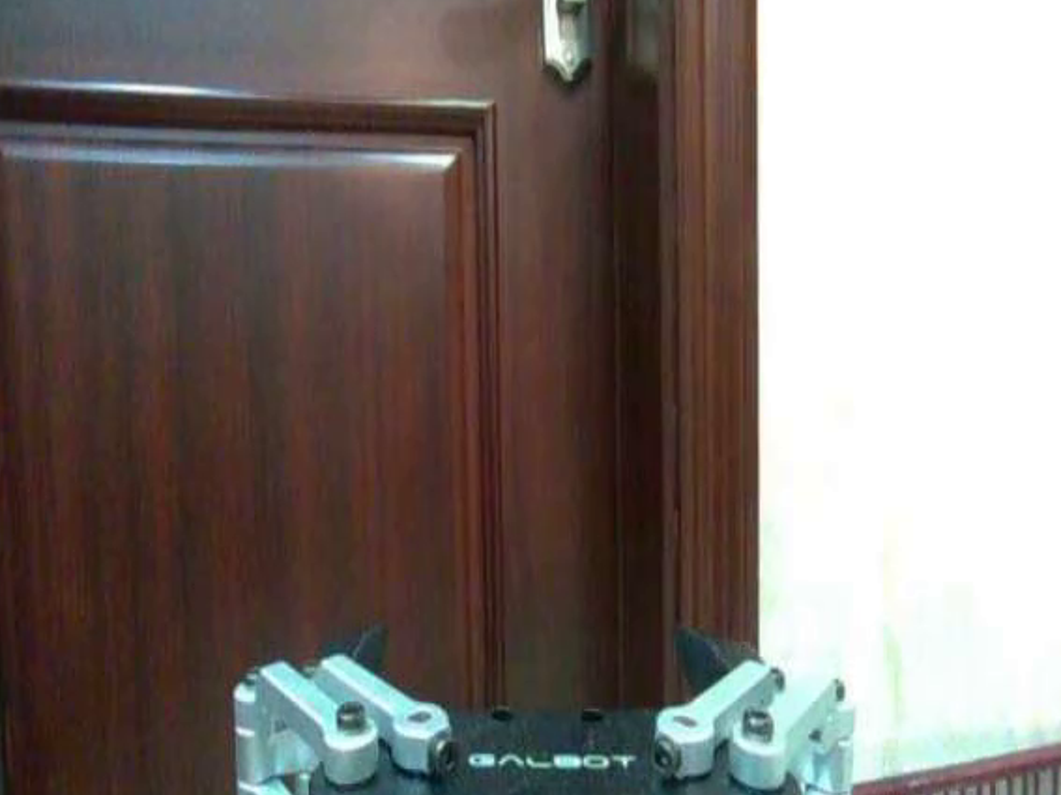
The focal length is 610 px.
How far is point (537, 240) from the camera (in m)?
0.563
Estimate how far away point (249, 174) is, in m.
0.513
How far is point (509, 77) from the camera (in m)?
0.552
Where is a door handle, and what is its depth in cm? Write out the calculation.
Location: (558, 49)
Edges: (543, 33), (590, 33)
Size in pixels = 590 - 543 = 47 px
Actual size ~ 4.3 cm
Depth = focal length * actual size / size in pixels = 610 * 4.3 / 47 = 55.8 cm
